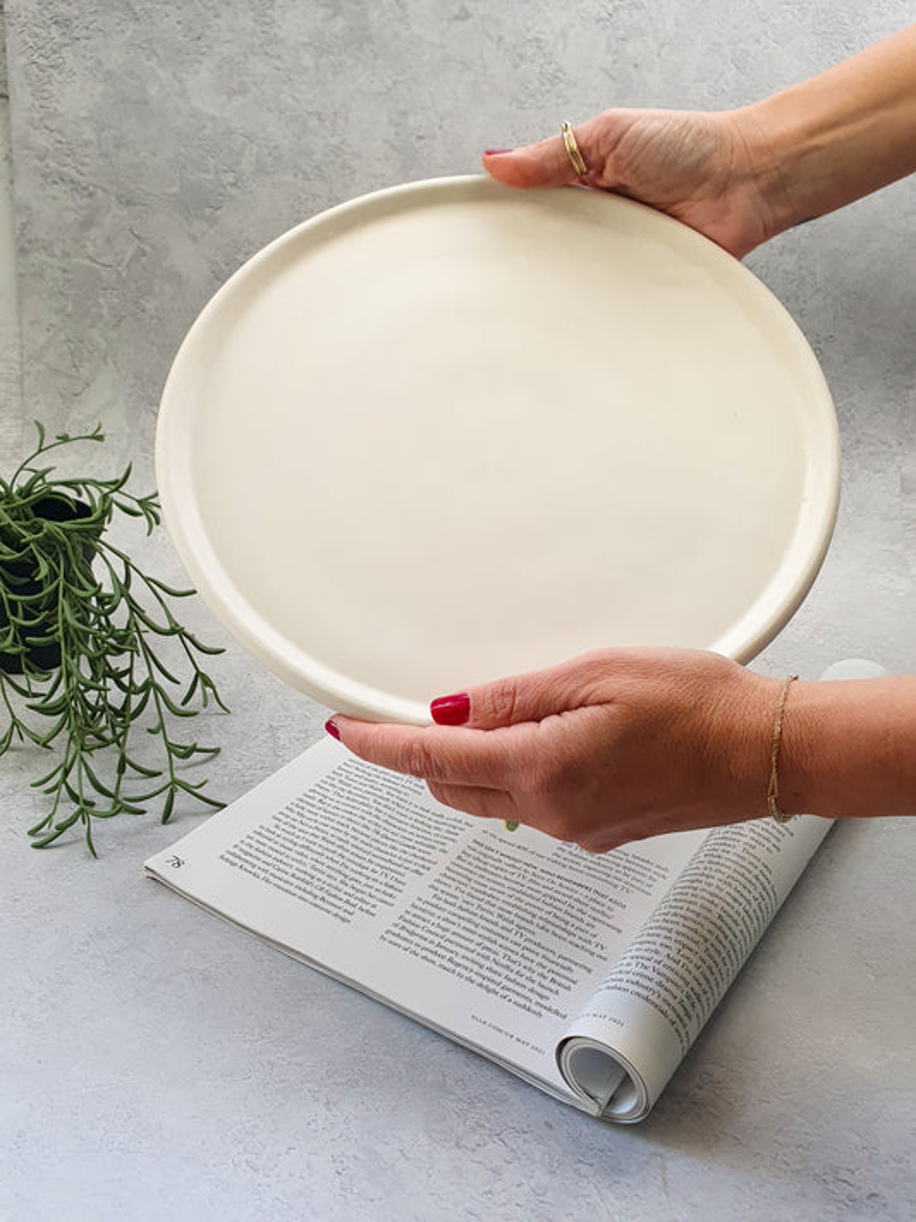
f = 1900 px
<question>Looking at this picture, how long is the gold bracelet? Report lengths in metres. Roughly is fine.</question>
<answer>Roughly 0.06 m</answer>
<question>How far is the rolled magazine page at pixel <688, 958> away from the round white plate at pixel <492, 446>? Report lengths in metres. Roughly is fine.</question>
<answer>Roughly 0.24 m</answer>
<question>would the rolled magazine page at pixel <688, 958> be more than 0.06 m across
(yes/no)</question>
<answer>No</answer>
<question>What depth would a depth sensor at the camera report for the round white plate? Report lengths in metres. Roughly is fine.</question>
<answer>Roughly 0.84 m</answer>
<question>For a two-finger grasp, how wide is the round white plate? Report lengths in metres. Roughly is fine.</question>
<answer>Roughly 0.30 m</answer>
